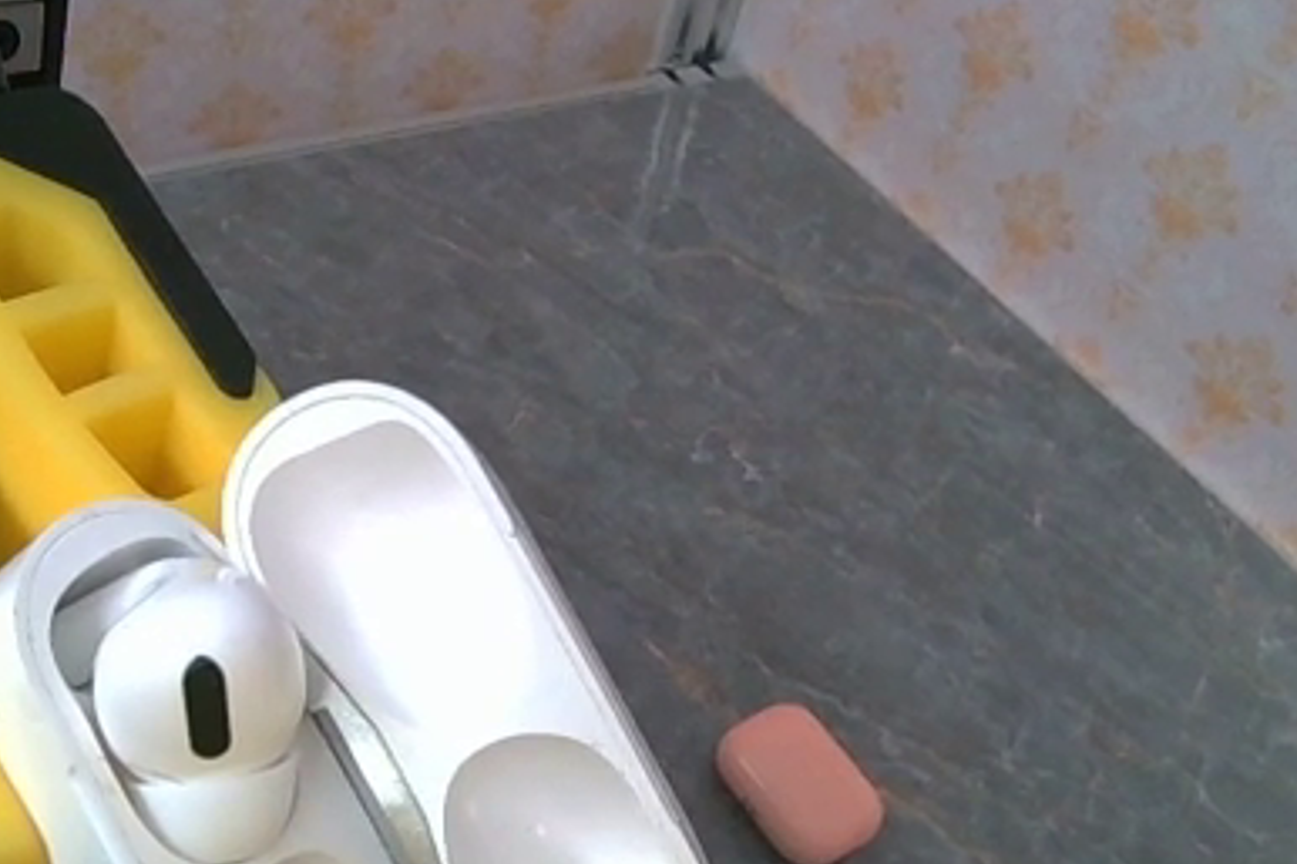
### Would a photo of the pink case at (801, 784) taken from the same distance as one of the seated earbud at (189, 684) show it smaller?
no

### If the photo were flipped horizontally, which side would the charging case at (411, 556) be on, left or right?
right

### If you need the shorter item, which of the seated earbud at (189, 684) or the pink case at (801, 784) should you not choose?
the pink case

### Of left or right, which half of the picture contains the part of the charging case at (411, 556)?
left

